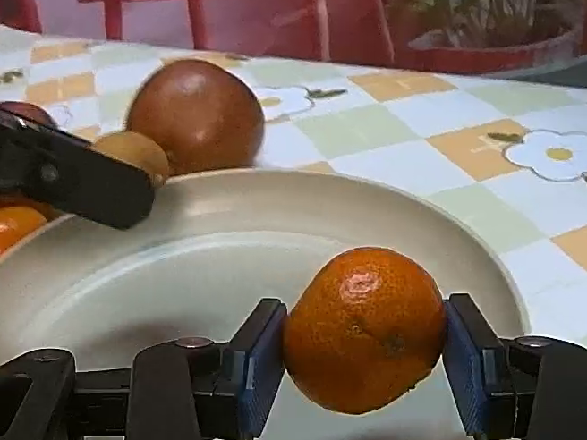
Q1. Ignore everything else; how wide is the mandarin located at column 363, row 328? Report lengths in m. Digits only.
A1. 0.031

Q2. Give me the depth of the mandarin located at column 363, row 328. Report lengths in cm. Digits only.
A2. 12.7

